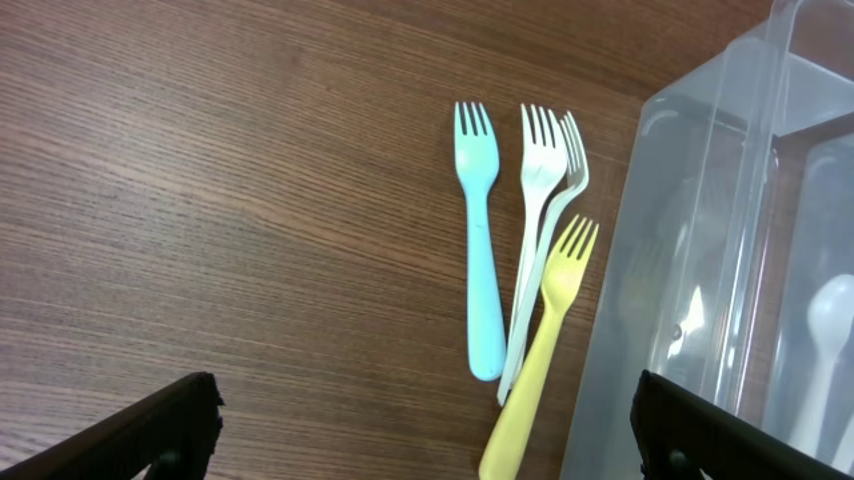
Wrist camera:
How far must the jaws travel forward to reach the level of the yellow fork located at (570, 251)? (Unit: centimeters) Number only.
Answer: 16
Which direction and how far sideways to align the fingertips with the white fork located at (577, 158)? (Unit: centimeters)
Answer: 9 to the right
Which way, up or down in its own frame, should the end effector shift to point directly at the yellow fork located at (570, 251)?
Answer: down
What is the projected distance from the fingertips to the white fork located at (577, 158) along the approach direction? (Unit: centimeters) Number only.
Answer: 18
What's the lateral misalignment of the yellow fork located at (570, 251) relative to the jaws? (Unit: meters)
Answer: 0.08 to the right
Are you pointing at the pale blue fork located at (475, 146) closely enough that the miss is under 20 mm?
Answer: no
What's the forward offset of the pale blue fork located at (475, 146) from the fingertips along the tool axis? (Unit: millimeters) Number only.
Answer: 171
